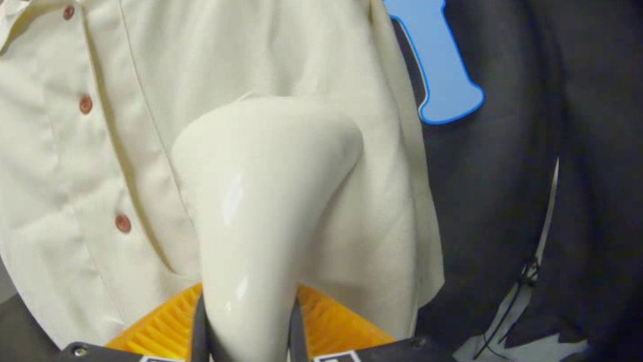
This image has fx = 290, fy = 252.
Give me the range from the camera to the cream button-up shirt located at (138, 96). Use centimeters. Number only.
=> 14.1
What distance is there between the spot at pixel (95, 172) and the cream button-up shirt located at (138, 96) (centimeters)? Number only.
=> 6.3
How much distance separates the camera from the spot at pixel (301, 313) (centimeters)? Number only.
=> 10.9
